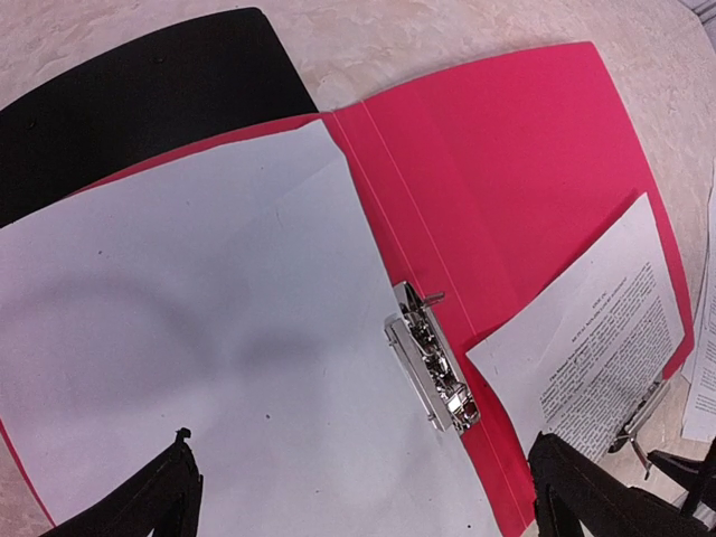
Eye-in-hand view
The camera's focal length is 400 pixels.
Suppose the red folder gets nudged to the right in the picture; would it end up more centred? No.
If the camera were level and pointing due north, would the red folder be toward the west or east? East.
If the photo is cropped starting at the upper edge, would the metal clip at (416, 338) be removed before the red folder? No.
